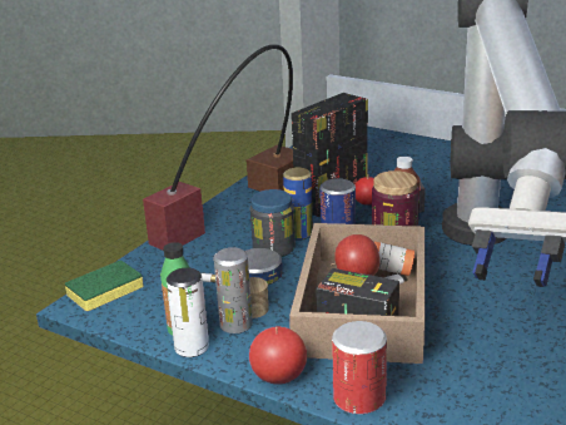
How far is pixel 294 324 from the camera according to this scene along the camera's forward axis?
1.215 metres

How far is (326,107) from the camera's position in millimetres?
1625

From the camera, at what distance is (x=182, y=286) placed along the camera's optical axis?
1194mm

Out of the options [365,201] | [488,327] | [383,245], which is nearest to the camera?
[488,327]

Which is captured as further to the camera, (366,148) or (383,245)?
(366,148)

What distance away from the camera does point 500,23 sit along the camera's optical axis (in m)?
1.294

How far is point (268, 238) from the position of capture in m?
1.490

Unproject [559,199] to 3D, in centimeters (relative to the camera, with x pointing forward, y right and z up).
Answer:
(167.9, 58.2, 2.6)

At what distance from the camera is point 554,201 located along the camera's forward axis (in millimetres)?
1675

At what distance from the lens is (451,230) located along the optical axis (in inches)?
60.44

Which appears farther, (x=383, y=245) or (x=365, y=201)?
(x=365, y=201)

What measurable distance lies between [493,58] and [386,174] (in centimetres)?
32.8

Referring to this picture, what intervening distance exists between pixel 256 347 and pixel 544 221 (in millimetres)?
441

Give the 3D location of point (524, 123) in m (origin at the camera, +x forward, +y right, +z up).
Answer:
(1.148, 0.347, 0.128)

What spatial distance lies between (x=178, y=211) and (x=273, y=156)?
0.318 metres

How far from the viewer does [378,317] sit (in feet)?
3.919

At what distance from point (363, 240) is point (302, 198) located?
9.34 inches
